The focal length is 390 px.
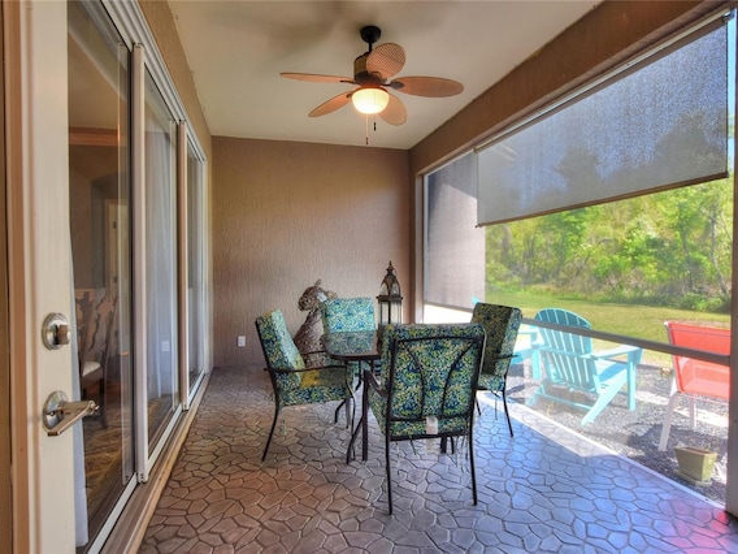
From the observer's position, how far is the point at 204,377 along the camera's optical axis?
4031mm

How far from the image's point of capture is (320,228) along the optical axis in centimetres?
508

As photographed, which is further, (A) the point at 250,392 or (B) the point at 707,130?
(A) the point at 250,392

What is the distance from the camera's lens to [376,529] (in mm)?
1829

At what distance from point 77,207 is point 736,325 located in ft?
9.56

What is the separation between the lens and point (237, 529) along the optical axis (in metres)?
1.84

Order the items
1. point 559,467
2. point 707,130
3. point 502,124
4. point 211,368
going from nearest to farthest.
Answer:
point 707,130 < point 559,467 < point 502,124 < point 211,368

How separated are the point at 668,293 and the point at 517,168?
62.1 inches

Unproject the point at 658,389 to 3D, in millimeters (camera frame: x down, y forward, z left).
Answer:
(716, 2463, -1842)

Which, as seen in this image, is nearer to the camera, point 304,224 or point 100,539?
point 100,539

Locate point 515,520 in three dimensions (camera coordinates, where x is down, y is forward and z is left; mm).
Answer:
(1180, 1887, -709)

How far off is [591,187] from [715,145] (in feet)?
2.47

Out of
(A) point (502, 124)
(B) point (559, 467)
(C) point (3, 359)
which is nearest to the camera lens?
(C) point (3, 359)

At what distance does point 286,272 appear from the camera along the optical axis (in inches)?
196

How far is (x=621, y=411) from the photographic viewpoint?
2.76 meters

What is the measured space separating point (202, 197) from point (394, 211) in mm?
2431

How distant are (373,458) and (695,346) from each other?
1.96m

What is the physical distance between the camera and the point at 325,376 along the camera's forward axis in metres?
2.66

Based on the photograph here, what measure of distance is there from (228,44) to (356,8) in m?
1.04

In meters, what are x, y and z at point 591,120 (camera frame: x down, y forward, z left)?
(-1.07, 2.65, -1.52)

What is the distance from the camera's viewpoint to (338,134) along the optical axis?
4.75 meters

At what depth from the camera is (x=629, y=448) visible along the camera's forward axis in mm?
2592

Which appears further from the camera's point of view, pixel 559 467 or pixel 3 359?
pixel 559 467
